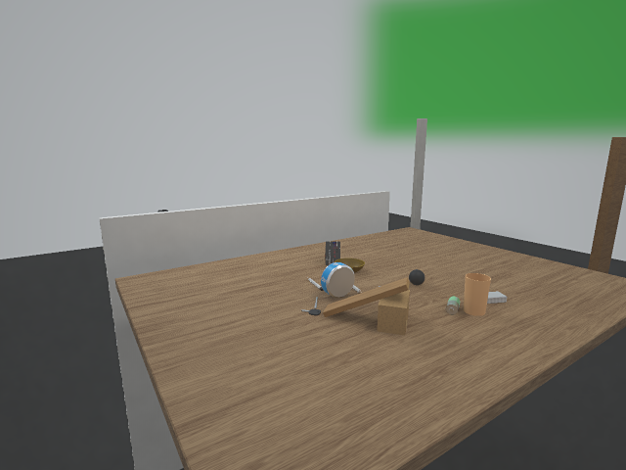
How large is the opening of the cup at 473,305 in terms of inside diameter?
roughly 5.1 cm
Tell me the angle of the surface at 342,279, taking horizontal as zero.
roughly 90°
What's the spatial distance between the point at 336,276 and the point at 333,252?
roughly 26.6 cm
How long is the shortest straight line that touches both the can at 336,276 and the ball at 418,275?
roughly 16.8 cm
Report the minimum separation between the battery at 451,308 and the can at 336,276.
roughly 22.4 cm
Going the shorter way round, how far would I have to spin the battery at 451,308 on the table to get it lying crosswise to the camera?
roughly 63°
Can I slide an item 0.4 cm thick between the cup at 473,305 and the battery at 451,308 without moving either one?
yes
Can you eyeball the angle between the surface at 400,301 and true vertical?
roughly 90°
